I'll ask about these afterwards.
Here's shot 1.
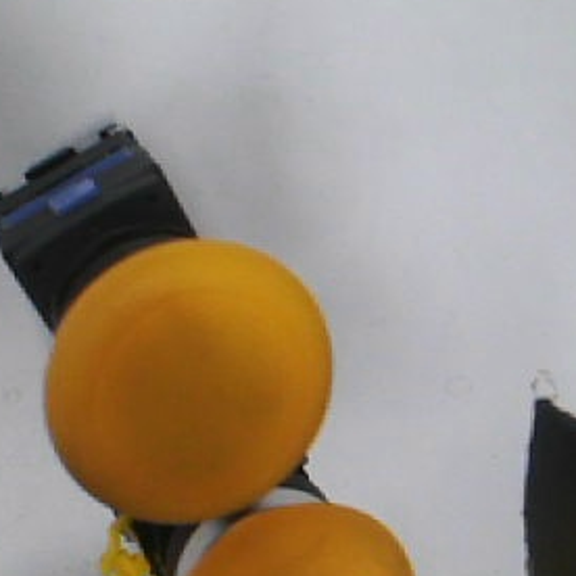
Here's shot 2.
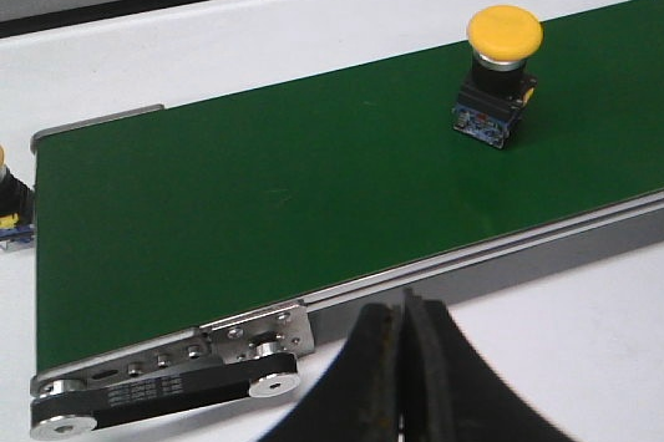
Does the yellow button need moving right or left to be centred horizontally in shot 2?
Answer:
Left.
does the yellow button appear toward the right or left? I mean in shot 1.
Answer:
Left.
